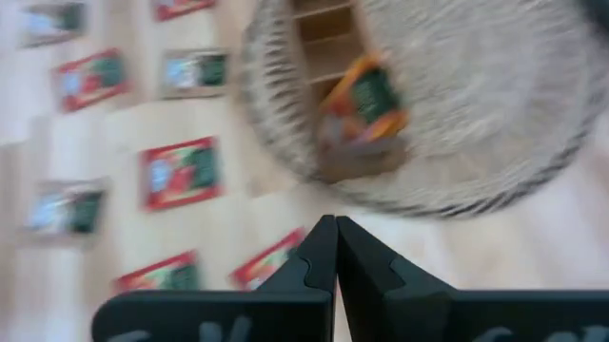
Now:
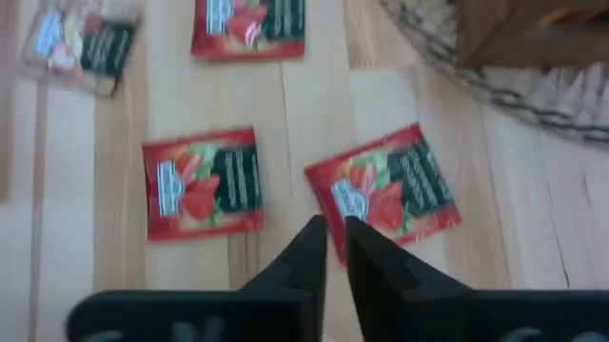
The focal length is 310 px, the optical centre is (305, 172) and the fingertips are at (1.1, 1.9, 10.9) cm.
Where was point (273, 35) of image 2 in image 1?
[200, 184]
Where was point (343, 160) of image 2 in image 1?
[255, 263]
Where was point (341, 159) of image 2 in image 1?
[253, 262]
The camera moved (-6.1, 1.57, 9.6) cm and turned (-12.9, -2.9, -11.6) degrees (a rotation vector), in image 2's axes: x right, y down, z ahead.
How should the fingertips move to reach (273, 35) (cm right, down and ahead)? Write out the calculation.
In image 1: (200, 184)
Lens distortion: small
Corrected for the turn = (200, 184) rotated by (12.9, 2.9, 11.6) degrees = (222, 94)
Shift in y = 94 - 35 = 59 px
Pixels from centre = 94 - 172 = -78 px
Depth = (focal length · move down - pixels from centre · move ahead) / shift = (310 · 1.57 - (-78) · 9.6) / 59 = (486.7 - (-748.8)) / 59 = 1235.5 / 59 = 20.9 cm
Right of the camera = (x - centre x) · depth / focal length = (273 - 305) · 20.9 / 310 = -2.2 cm
Down from the camera = (y - centre y) · depth / focal length = (35 - 172) · 20.9 / 310 = -9.2 cm
From the fingertips = (right, down, depth) - fingertips = (-2.2, -9.2, 20.9) - (1.1, 1.9, 10.9) = (-3.3, -11.1, 10.0) cm
Would the fingertips close on that exact spot? no
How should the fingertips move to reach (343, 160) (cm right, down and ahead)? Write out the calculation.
In image 1: (255, 263)
Lens distortion: small
Corrected for the turn = (255, 263) rotated by (12.9, 2.9, 11.6) degrees = (263, 181)
Shift in x = 263 - 343 = -80 px
Pixels from centre = 263 - 305 = -42 px
Depth = (focal length · move right - pixels from centre · move ahead) / shift = (310 · (-6.1) - (-42) · 9.6) / (-80) = (-1891 - (-403.2)) / (-80) = -1487.8 / (-80) = 18.6 cm
Right of the camera = (x - centre x) · depth / focal length = (343 - 305) · 18.6 / 310 = 2.3 cm
Down from the camera = (y - centre y) · depth / focal length = (160 - 172) · 18.6 / 310 = -0.7 cm
From the fingertips = (right, down, depth) - fingertips = (2.3, -0.7, 18.6) - (1.1, 1.9, 10.9) = (1.2, -2.6, 7.7) cm
Would the fingertips close on that exact spot? no
